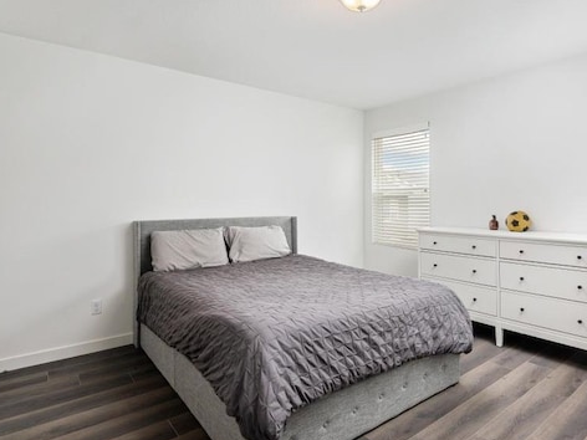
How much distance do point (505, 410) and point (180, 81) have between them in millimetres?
3444

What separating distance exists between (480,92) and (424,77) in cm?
59

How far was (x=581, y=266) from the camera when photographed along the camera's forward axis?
255cm

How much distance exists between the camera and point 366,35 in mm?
2626

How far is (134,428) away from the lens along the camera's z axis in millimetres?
2088

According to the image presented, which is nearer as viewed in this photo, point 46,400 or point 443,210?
point 46,400

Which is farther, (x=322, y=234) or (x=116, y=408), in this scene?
(x=322, y=234)

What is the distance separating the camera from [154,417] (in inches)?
86.1

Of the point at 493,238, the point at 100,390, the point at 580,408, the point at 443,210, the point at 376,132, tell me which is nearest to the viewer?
the point at 580,408

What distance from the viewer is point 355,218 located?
190 inches

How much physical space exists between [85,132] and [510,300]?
3560 millimetres

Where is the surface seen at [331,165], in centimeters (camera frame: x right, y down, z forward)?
(46, -65, 457)

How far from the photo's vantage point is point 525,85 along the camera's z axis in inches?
126

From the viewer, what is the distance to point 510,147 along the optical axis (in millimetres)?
3368

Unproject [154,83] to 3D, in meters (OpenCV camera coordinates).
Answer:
(-1.18, -1.17, 3.33)

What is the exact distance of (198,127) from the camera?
11.8 feet

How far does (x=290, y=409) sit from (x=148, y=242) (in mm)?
2134

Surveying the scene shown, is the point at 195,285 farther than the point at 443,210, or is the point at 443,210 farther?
the point at 443,210

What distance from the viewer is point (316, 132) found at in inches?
174

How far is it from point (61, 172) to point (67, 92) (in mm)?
604

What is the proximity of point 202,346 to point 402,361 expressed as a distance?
3.36ft

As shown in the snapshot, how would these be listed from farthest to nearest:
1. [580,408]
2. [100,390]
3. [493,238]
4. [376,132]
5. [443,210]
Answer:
[376,132], [443,210], [493,238], [100,390], [580,408]

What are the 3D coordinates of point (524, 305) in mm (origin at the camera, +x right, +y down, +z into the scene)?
(1769, 648, 2868)
